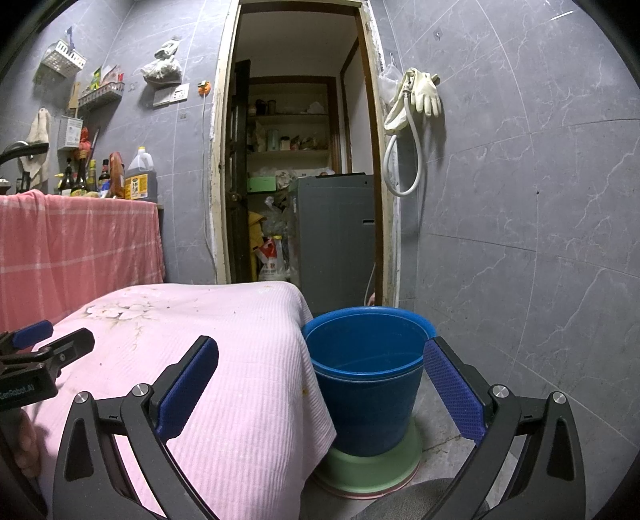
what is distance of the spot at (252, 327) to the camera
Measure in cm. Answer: Maybe 29.2 centimetres.
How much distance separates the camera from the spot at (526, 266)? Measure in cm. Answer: That's 45.5 centimetres.
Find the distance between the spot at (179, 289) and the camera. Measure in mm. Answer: I'd estimate 487 millimetres.
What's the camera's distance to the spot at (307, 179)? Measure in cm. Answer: 125.3 centimetres.
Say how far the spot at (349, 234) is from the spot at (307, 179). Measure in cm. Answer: Roughly 38.1 centimetres.
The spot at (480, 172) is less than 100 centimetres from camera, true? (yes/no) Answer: yes
